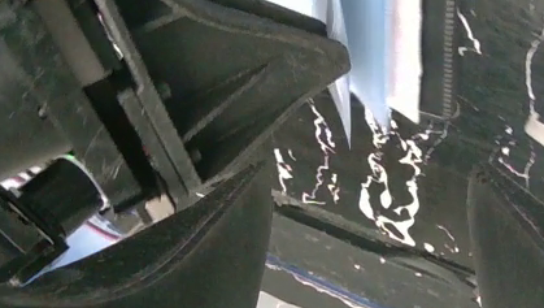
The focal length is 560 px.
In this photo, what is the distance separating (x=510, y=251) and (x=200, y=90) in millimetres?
128

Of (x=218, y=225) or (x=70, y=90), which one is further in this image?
(x=70, y=90)

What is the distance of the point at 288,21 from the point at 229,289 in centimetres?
13.6

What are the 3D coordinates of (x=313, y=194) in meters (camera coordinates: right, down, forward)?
(0.029, 0.027, 0.389)

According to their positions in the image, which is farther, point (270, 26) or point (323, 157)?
point (323, 157)

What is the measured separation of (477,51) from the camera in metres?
0.239

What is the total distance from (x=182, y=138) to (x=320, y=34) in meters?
0.075

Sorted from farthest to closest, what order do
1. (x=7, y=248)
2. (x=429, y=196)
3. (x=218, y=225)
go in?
(x=7, y=248), (x=429, y=196), (x=218, y=225)

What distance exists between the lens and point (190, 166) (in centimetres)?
19.2

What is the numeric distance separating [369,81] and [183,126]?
12.7cm

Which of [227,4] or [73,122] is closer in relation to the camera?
[73,122]

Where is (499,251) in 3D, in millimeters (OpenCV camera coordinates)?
(44, 19, 105)

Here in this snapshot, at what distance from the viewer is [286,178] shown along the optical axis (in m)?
0.397

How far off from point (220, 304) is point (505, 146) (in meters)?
0.204

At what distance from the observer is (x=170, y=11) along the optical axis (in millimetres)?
172

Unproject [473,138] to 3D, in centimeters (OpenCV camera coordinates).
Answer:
(10.1, -0.7, 27.3)

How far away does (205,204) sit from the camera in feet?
0.378

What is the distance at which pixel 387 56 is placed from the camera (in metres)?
0.271

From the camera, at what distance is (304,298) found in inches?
19.39

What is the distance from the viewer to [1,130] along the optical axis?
0.547 feet

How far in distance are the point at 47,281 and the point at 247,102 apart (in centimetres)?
13.9

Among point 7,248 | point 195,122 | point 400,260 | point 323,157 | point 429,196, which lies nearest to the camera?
point 195,122

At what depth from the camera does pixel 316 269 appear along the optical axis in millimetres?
459
